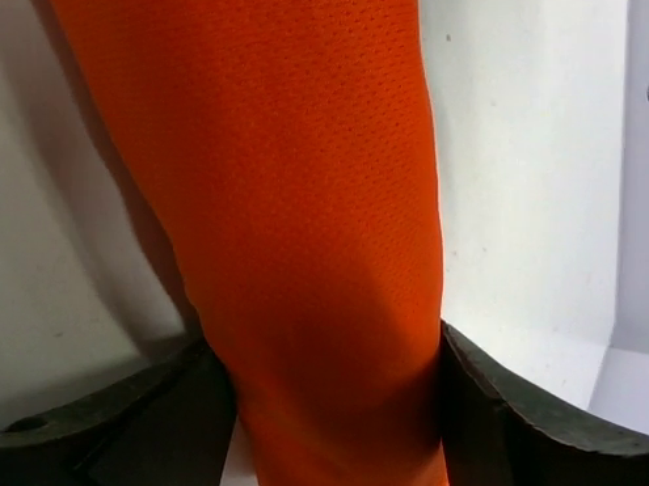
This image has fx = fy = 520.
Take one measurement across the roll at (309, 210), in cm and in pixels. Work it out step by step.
Actual span ≈ 6.0 cm
Edges: (178, 267), (436, 155)
Span in the image = sqrt((436 - 178)^2 + (267 - 155)^2) = 281 px
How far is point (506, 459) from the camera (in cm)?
7.6
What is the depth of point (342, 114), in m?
0.092
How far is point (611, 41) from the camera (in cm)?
49.2
